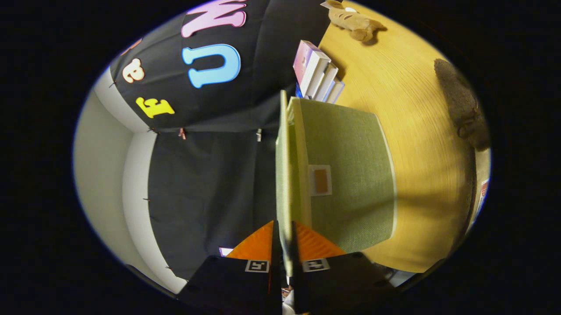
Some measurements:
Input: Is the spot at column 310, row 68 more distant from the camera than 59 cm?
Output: no
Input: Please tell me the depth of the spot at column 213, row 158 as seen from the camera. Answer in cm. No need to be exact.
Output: 99 cm
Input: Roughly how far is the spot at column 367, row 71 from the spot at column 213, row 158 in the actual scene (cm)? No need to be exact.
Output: 108 cm
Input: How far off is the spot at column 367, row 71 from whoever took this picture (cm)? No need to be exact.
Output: 22 cm
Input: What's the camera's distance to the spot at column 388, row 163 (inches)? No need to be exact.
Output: 8 in
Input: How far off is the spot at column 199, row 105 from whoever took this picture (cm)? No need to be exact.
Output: 77 cm
